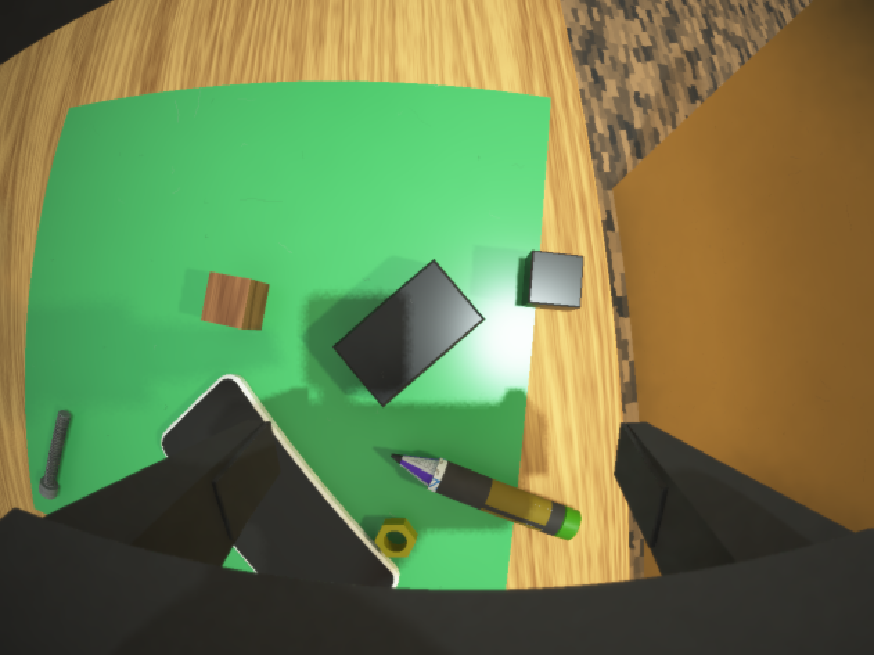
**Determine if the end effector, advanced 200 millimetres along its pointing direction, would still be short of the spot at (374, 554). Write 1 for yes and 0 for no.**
0

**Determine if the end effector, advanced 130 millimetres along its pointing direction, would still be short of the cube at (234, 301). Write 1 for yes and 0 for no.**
0

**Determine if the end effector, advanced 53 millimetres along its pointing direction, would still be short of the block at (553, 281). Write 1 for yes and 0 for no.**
1

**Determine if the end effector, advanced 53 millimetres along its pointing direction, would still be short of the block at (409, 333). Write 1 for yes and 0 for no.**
1

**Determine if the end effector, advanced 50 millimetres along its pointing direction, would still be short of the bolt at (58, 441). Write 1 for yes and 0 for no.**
1

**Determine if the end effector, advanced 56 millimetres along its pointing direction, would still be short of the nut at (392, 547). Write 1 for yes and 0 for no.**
1

